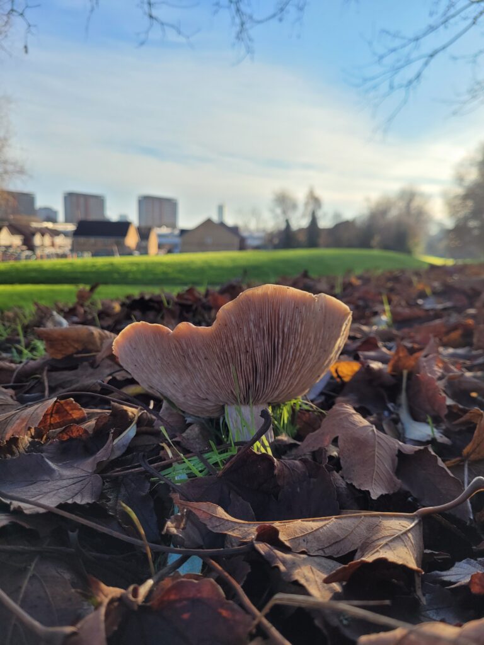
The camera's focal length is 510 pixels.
Input: The dry brown leaf near <324, 536> vs the brown mushroom cap near <239, 350>, which is nearer the lens?
Output: The dry brown leaf
Input: How far apart, point to point, are the maple leaf near <383, 459> and the dry brown leaf near <324, 536>, in cm? Roughly is fine. Don't use digits.
Output: Six centimetres
Input: Looking at this photo, what's the depth of the maple leaf near <383, 459>, in cm? Roughly is fine. Don't use digits.
Output: Twenty-two centimetres
Input: Need to know how long the brown mushroom cap near <239, 350> is before moving on. I need it in cm. Roughly is fine. Don't use digits.
Output: Nine centimetres
